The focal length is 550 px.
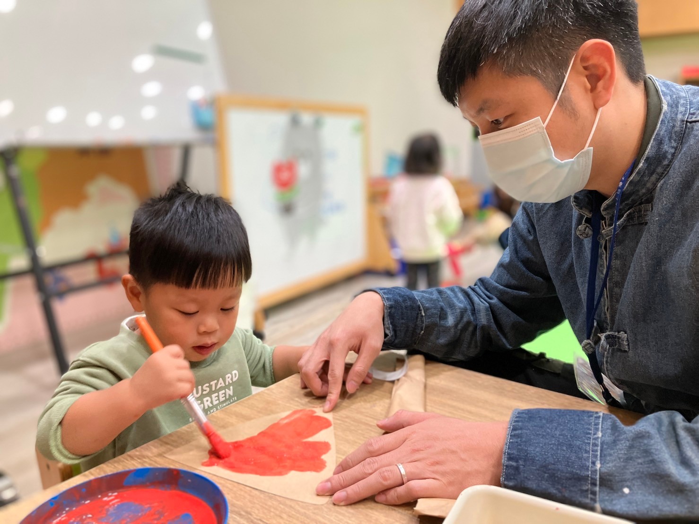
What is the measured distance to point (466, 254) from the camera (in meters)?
4.54

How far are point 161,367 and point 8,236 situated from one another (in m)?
2.64

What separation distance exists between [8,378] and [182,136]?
1.44m

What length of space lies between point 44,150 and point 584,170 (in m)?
2.97

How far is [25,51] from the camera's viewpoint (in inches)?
89.8

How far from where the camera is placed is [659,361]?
702mm

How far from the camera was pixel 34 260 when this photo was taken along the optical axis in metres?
2.24

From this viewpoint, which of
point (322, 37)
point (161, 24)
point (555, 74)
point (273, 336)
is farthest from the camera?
point (322, 37)

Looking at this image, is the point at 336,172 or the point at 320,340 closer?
the point at 320,340

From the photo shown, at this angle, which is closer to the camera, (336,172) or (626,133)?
(626,133)

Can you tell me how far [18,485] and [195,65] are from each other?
2240 millimetres

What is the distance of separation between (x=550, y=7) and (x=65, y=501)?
0.79 m

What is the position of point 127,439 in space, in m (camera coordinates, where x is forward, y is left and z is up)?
(0.77, 0.31, -0.25)

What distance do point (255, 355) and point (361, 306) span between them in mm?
223

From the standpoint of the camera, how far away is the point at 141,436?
777 millimetres

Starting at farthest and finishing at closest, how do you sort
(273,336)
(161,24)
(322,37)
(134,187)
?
(322,37), (134,187), (161,24), (273,336)

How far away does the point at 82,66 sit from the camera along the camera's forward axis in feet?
8.19

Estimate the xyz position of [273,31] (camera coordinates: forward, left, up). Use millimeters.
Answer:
(4496, 622, 1885)

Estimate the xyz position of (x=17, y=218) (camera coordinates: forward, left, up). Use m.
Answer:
(2.46, 1.48, 0.19)

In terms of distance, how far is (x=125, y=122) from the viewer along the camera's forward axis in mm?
2615

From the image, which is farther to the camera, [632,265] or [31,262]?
[31,262]

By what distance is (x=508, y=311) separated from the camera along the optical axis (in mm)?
966

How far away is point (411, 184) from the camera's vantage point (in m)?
3.15
